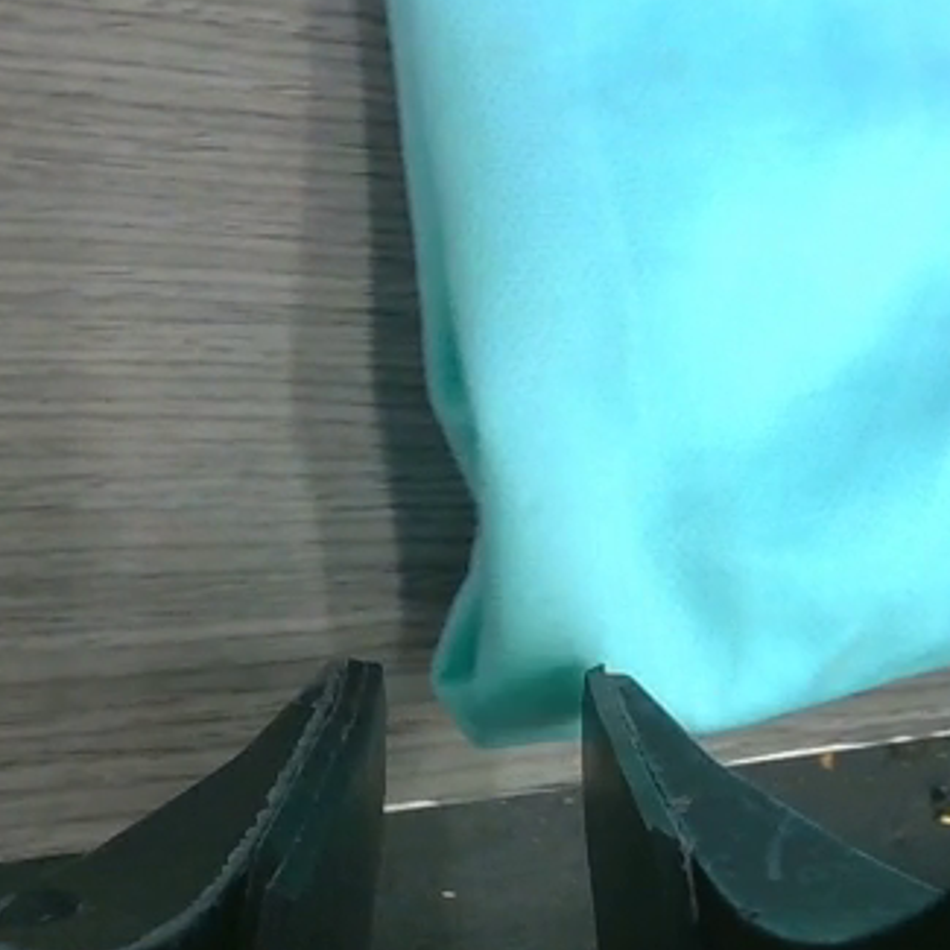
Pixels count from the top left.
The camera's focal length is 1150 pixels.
Is the teal cloth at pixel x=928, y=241 sitting left or right of the fingertips? Answer in a sentence.
The teal cloth is positioned to the gripper's right.

Give the depth of the teal cloth relative to the camera. Measure in centimeters. Answer in a sentence.
The estimated depth of the teal cloth from the camera is 17.6cm.

